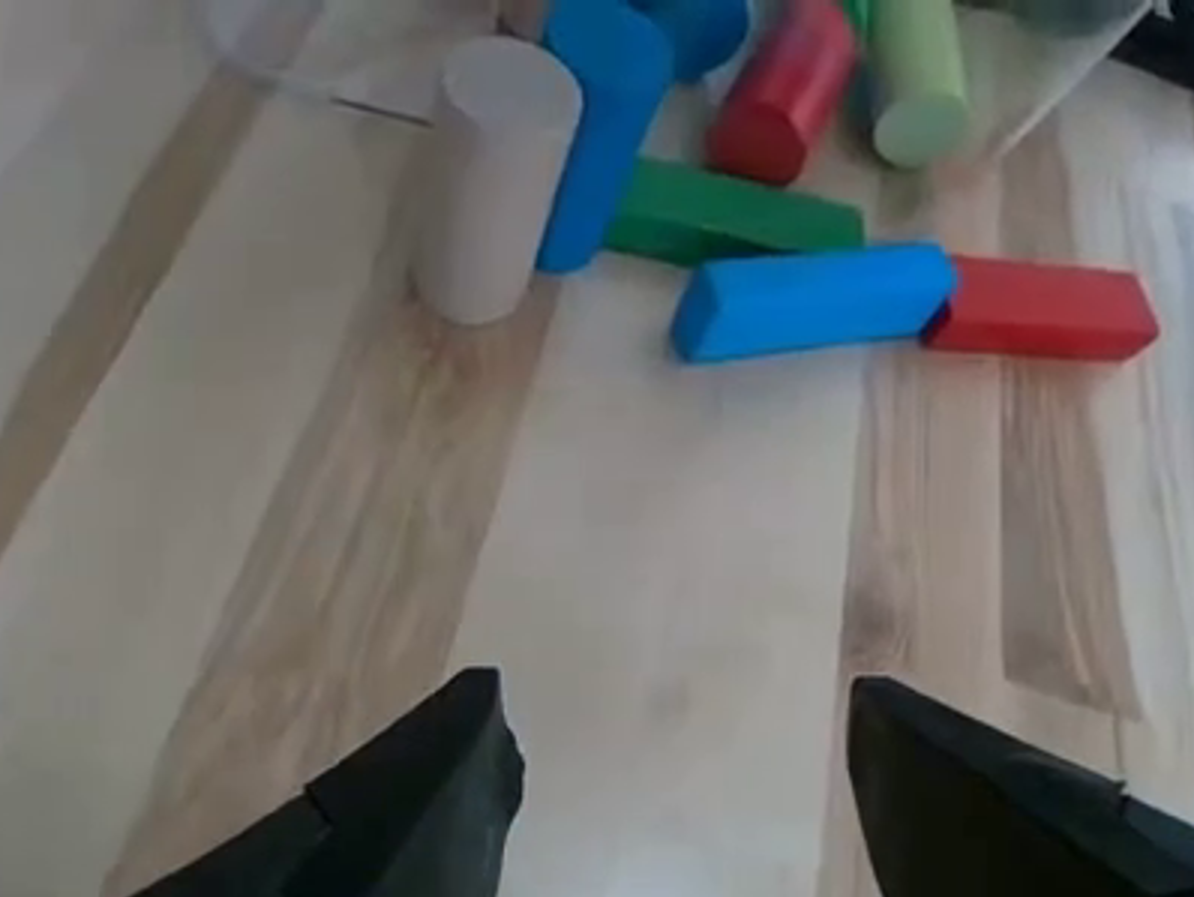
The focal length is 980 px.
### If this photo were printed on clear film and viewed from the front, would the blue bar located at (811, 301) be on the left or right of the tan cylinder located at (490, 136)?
right

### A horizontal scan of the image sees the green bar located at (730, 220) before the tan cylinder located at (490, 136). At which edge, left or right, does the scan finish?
left

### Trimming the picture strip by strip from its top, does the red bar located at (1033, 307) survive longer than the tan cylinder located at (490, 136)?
yes

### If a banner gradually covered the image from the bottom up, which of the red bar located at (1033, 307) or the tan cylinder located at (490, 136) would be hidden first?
the red bar

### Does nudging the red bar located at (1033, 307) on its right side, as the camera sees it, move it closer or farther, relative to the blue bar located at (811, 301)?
closer

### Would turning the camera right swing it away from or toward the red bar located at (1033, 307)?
toward

